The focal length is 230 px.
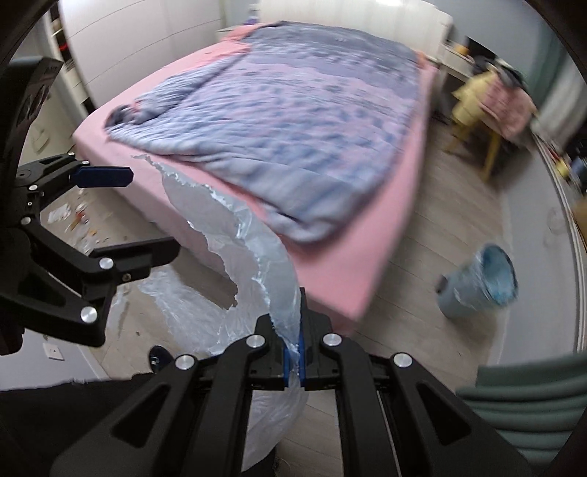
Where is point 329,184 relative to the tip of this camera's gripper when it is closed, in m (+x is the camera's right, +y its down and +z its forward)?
(0.069, -0.145, 0.278)

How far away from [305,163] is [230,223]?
387 millimetres

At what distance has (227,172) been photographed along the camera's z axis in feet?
1.53

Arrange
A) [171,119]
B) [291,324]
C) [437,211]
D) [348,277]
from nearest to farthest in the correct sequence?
1. [291,324]
2. [348,277]
3. [171,119]
4. [437,211]

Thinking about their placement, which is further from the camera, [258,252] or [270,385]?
[258,252]

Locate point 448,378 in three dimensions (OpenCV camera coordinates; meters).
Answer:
(0.670, 0.588, 0.631)

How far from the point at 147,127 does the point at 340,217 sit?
2.228 ft

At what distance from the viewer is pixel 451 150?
124.4 centimetres

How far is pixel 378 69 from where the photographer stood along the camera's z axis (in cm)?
85.4

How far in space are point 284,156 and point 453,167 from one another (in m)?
1.36

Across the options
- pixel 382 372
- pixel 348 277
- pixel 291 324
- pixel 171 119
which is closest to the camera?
pixel 382 372

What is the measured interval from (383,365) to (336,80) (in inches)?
38.52

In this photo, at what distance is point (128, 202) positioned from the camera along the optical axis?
40.77 inches

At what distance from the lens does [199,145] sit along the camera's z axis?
0.49 metres

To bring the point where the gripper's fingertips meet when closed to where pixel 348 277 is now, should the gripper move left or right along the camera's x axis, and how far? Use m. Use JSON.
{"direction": "right", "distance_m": 0.096}

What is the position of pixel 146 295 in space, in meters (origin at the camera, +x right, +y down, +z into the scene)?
(-0.645, 0.241, 0.799)

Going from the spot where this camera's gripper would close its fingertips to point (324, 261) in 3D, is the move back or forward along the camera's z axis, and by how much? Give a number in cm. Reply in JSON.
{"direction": "forward", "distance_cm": 25.6}

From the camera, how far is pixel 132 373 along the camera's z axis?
2.081 ft

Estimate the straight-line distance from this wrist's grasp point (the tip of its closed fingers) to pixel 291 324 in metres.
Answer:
0.04

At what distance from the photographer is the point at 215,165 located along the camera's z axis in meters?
0.48

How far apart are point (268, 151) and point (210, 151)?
0.480 feet

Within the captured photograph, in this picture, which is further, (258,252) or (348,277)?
(348,277)

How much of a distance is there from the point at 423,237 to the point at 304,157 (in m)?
0.78

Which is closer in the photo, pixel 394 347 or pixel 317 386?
pixel 317 386

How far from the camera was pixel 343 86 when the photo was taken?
0.70 meters

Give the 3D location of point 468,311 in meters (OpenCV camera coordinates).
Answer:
(0.718, 0.287, 0.658)

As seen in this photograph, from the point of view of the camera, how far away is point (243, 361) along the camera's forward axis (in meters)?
0.07
